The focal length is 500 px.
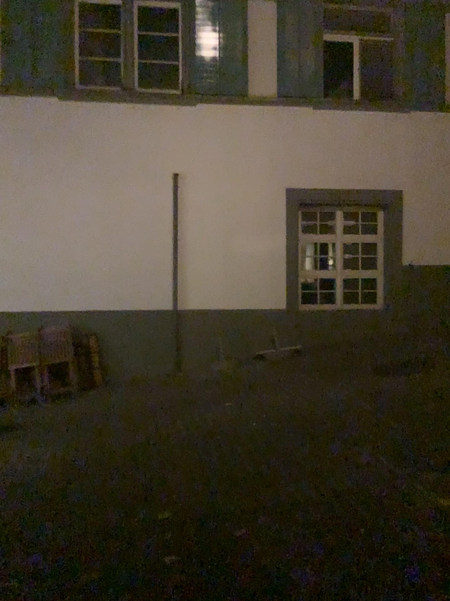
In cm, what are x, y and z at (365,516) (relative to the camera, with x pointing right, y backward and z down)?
(83, -294, 130)

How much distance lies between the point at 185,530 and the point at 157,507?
41cm

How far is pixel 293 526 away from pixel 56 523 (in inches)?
60.4

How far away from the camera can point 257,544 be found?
2807 mm

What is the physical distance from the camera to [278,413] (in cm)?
488

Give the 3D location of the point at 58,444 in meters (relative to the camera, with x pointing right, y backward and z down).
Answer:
(-1.57, -4.78, 1.42)

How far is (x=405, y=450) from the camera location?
12.5 ft

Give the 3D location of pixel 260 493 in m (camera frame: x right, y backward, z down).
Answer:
(0.25, -3.41, 1.35)

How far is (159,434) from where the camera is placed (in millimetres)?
4758

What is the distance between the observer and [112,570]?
2697 millimetres

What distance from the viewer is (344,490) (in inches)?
130

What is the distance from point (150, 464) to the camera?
4.10 metres

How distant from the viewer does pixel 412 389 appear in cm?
499

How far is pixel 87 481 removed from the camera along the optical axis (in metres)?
3.92
